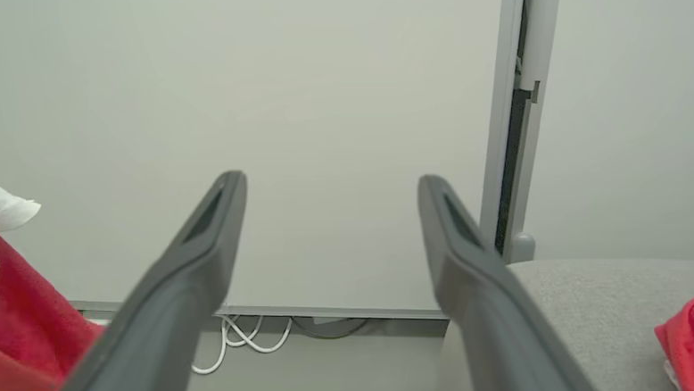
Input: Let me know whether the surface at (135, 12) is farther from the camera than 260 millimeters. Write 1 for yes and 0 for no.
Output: 1
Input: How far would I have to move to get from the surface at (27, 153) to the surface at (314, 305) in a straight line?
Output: 581 millimeters.
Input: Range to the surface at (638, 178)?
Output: 714 millimeters.
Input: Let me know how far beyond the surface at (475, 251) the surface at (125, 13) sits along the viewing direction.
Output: 555 millimeters.
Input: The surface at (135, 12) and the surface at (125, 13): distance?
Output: 16 millimeters.
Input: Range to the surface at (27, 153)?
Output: 738 millimeters.
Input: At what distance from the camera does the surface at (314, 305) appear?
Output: 844 millimeters.
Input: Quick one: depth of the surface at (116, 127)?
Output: 712 millimeters.
